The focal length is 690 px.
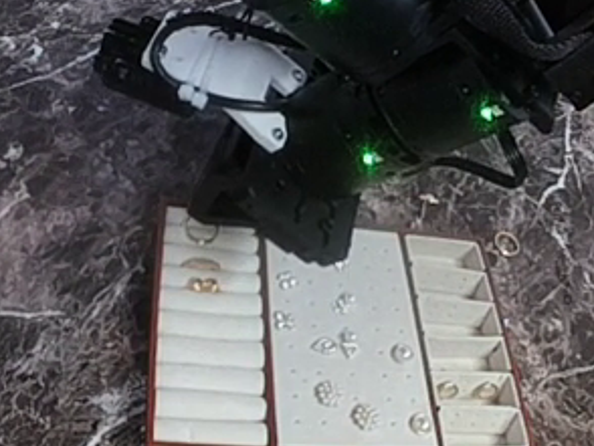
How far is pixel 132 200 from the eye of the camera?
428mm

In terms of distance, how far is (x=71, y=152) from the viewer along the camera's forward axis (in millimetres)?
441

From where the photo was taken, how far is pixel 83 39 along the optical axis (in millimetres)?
516

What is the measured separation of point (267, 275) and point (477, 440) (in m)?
0.15

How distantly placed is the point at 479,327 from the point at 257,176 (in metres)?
0.19

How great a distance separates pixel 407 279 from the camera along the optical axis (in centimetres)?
41.8

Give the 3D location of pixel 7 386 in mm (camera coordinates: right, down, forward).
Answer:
(-149, 84, 330)

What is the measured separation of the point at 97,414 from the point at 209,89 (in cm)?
17.3

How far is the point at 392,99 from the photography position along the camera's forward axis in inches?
10.49

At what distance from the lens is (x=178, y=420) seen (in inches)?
12.79

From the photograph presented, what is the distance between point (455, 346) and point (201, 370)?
151 mm

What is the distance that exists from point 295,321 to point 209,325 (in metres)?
0.05

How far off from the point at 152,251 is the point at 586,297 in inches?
12.27

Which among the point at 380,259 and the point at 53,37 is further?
the point at 53,37

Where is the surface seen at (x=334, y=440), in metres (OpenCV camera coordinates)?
(0.018, 0.109, 0.336)

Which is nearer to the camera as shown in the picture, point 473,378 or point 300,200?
point 300,200

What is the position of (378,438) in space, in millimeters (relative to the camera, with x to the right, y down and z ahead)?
(42, 111, 343)

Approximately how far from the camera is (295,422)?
0.34m

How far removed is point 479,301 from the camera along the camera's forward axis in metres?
0.42

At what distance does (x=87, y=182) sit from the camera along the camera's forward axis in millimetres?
429

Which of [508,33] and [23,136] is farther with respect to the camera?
[23,136]

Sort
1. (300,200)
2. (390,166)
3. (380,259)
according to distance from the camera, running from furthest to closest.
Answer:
(380,259)
(300,200)
(390,166)

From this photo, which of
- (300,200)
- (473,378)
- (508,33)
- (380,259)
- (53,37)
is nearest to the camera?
(508,33)
